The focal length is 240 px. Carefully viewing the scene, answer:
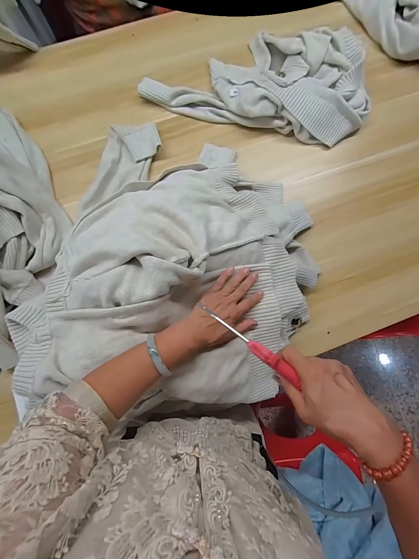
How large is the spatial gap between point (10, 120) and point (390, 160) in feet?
3.216

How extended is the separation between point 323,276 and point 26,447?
2.044 feet

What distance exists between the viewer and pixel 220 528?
0.216 meters

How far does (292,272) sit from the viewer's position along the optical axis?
510mm

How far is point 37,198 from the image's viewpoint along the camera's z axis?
55.7 cm

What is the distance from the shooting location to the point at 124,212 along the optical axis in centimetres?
51.0

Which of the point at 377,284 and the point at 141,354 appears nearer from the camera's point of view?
the point at 141,354

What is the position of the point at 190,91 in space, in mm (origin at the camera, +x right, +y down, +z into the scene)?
(-48, -473, 617)

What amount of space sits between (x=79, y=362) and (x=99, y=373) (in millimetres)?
75

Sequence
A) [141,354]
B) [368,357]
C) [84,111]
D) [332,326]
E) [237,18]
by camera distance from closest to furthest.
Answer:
[141,354]
[332,326]
[84,111]
[237,18]
[368,357]

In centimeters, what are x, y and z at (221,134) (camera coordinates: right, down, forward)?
(3.2, -39.4, 66.5)

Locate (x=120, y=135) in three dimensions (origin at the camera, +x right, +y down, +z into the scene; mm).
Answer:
(-219, -356, 603)

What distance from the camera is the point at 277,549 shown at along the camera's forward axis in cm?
21.3

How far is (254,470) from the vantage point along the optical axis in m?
0.359

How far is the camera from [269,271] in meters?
0.482

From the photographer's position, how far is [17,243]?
533 mm

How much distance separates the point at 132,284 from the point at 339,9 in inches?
38.07

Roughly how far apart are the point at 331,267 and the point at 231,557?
571 mm

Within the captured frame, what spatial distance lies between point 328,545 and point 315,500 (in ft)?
0.348

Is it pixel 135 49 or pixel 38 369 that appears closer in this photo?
pixel 38 369

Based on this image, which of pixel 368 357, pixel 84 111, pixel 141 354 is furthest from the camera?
pixel 368 357

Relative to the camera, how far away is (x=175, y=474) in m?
0.261

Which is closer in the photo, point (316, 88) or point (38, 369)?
point (38, 369)
